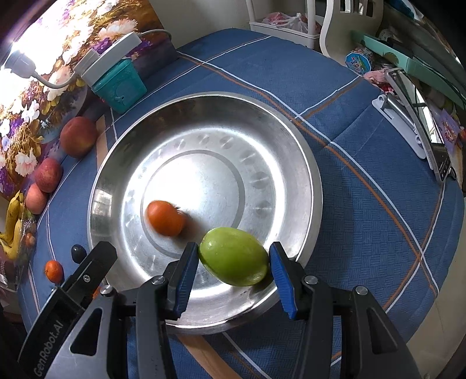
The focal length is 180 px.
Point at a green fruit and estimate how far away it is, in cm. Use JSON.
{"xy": [230, 253], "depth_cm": 10.7}
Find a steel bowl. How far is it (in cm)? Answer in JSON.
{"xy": [220, 155], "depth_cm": 18.3}
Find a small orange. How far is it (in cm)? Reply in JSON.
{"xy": [167, 220], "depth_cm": 14.6}
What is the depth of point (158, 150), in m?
0.201
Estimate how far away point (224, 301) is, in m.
0.127
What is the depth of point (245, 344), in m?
0.118
